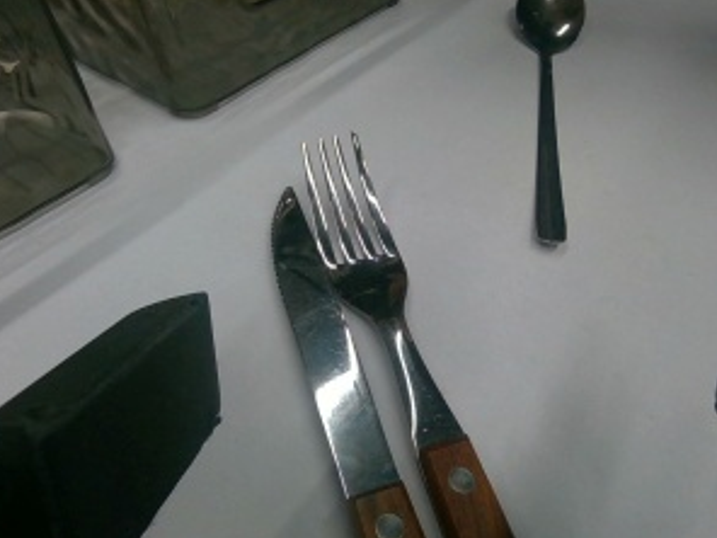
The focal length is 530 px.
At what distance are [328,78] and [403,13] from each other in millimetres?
76

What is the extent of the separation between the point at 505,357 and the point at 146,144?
15.4 centimetres

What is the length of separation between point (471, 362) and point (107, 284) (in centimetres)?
11.1

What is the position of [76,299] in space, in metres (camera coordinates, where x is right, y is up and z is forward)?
(-0.082, -0.009, 0.163)

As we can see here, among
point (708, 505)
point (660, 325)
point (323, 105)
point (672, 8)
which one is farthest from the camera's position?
point (672, 8)

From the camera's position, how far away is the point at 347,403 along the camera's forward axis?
0.443 ft

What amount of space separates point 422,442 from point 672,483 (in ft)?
0.21

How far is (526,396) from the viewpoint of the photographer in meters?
0.14

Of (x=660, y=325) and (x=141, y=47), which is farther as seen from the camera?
(x=141, y=47)

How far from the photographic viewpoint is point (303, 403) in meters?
0.14

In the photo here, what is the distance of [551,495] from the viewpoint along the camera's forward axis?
0.12m

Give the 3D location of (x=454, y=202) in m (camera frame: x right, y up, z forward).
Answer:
(0.035, 0.024, 0.189)

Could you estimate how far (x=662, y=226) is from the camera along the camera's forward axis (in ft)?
0.59

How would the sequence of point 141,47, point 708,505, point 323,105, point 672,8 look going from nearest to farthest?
point 708,505 < point 141,47 < point 323,105 < point 672,8

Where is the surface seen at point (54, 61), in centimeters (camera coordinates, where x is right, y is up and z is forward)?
(-8.9, 6.1, 16.6)

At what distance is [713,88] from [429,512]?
0.24m

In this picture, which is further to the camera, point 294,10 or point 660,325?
point 294,10

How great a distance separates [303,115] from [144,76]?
0.06 meters

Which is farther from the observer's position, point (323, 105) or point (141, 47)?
point (323, 105)

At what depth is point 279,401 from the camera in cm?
14.1

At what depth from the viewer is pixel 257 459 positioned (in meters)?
0.13

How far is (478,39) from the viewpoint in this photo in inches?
10.38

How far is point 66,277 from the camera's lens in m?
0.17
